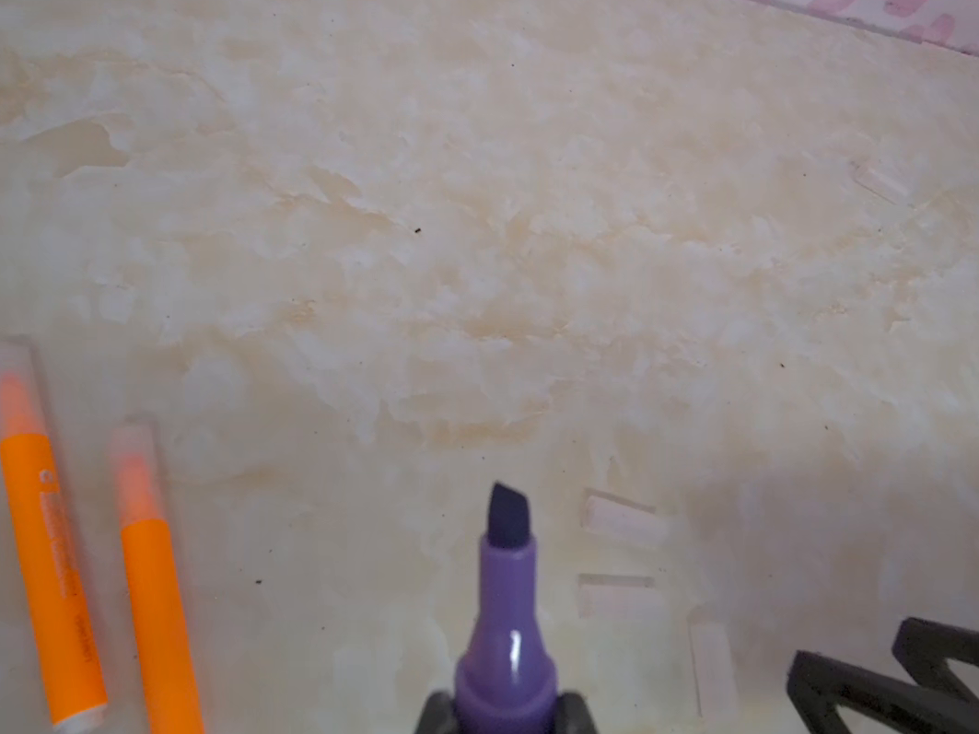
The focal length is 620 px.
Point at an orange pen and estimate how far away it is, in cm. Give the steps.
Pixel: (23, 439)
Edge pixels: (1, 343), (84, 732)
Size in the image = sqrt((84 - 1)^2 + (732 - 343)^2) = 398 px
Real size: about 14.1 cm
Depth = focal length * real size / size in the image = 620 * 14.1 / 398 = 22.0 cm
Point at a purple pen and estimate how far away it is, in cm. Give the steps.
Pixel: (502, 669)
Edge pixels: (455, 704), (553, 709)
Size in the image = sqrt((553 - 455)^2 + (709 - 704)^2) = 98 px
Real size: about 1.3 cm
Depth = focal length * real size / size in the image = 620 * 1.3 / 98 = 8.2 cm
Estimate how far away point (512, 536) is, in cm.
8.0
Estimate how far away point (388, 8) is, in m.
0.378
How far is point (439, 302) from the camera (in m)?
0.307
